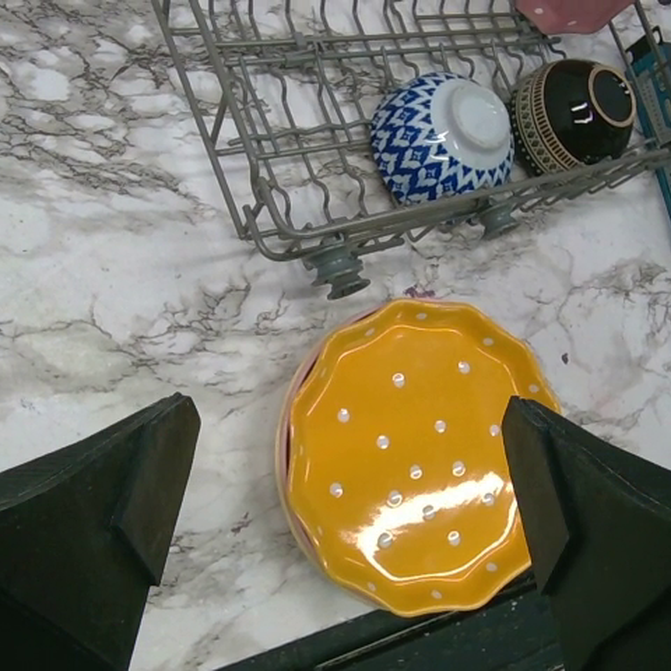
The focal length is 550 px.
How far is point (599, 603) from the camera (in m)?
0.09
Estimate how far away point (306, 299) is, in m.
0.38
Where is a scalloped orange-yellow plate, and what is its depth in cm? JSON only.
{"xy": [401, 499], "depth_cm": 34.7}
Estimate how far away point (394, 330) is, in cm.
36.2
